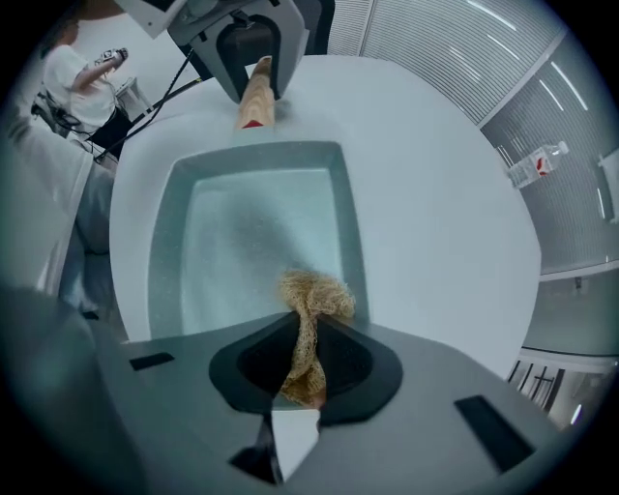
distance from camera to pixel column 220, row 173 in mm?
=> 122 mm
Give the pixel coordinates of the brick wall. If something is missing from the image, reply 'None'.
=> None
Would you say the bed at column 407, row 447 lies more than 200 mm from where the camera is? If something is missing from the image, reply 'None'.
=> None
